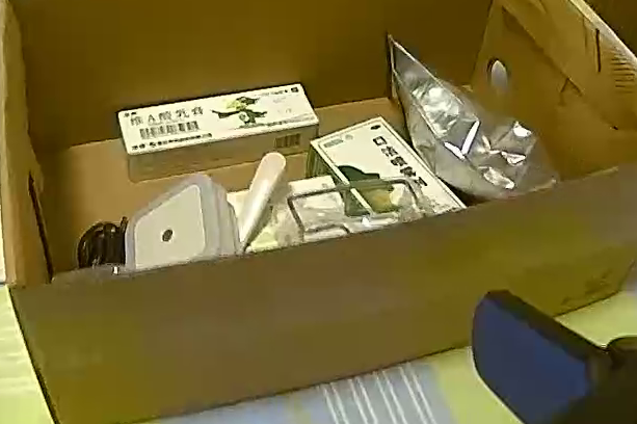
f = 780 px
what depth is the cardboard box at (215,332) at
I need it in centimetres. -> approximately 30.2 centimetres
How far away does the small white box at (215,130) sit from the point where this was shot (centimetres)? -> approximately 46.0 centimetres
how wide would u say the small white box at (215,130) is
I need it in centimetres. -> approximately 4.2 centimetres
